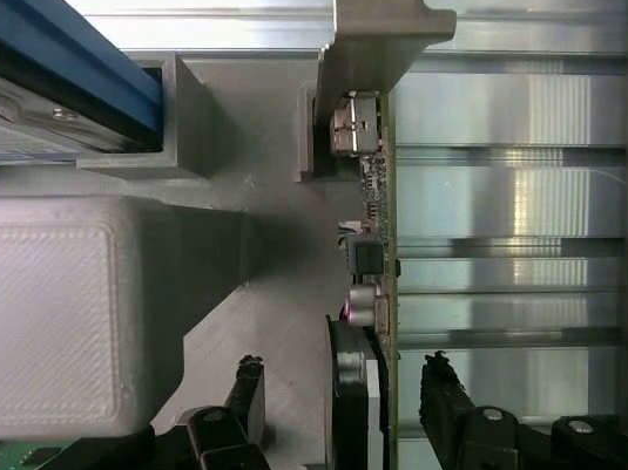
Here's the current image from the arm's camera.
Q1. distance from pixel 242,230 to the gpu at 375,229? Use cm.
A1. 7.8

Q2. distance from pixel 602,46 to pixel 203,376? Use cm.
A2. 22.2

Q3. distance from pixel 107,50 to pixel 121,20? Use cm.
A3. 9.6

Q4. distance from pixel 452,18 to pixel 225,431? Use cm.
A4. 8.9

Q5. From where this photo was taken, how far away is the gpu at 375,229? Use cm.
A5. 12.8

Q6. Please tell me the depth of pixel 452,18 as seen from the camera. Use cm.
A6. 7.0

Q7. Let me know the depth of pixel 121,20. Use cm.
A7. 19.5

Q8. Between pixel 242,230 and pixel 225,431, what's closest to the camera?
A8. pixel 225,431

